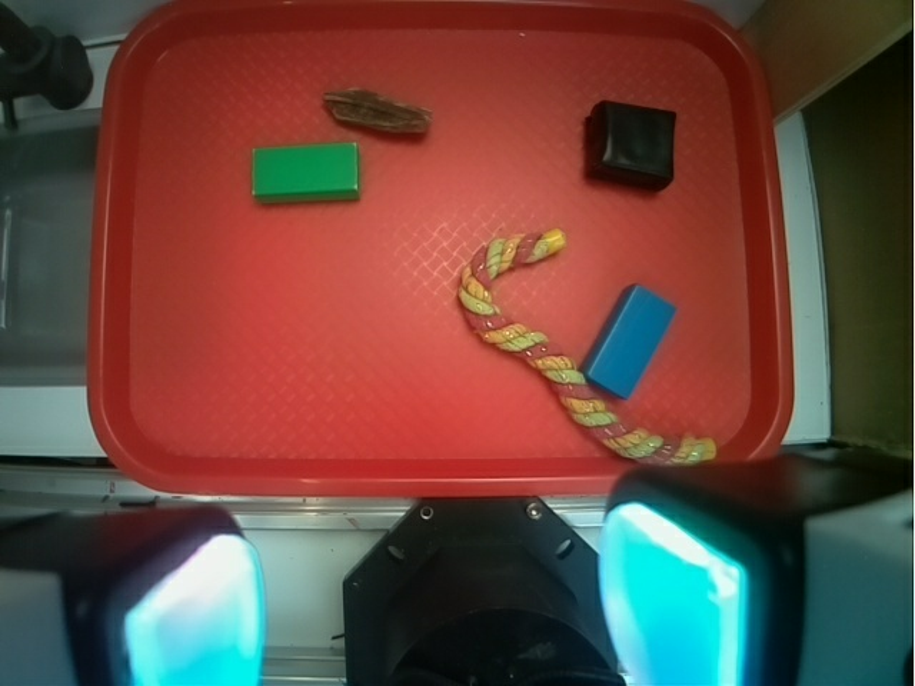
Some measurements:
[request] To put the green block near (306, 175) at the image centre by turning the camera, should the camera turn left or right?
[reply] left
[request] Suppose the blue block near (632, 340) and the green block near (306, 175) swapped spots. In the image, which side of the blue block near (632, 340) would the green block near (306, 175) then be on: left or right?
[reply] right
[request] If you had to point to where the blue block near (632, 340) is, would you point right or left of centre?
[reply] right
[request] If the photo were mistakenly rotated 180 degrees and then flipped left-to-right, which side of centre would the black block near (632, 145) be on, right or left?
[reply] right
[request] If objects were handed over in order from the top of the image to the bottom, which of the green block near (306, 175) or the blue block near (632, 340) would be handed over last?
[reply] the blue block
